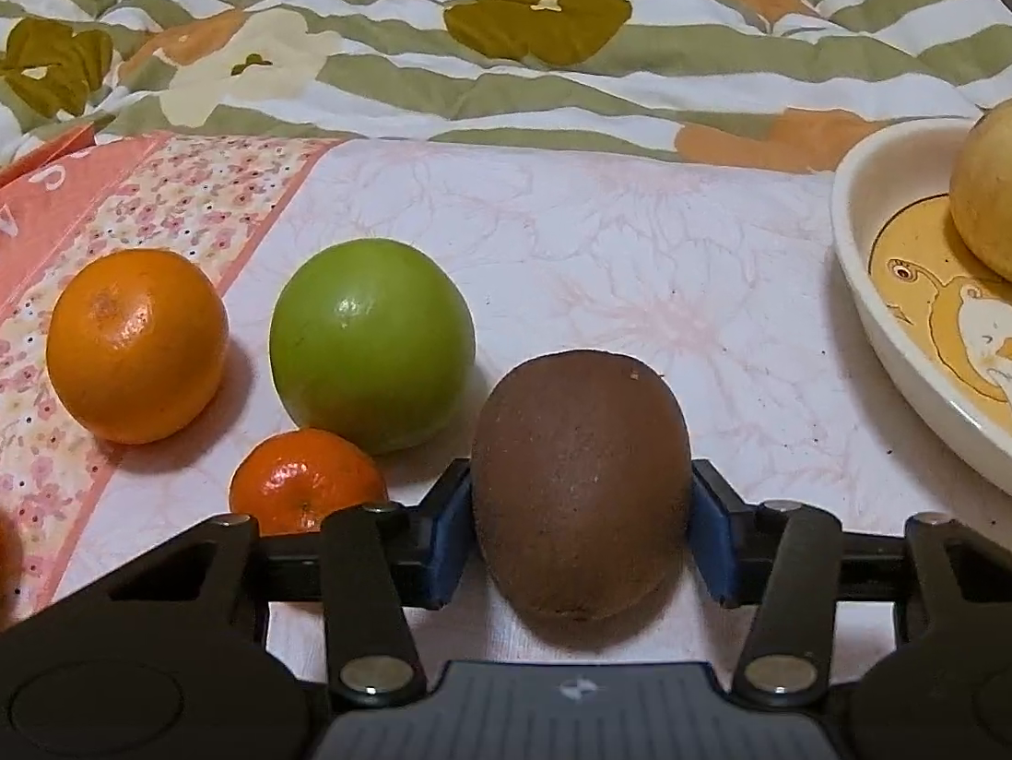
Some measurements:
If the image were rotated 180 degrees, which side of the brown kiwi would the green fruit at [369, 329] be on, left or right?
Right

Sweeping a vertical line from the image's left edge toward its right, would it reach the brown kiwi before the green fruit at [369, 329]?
No

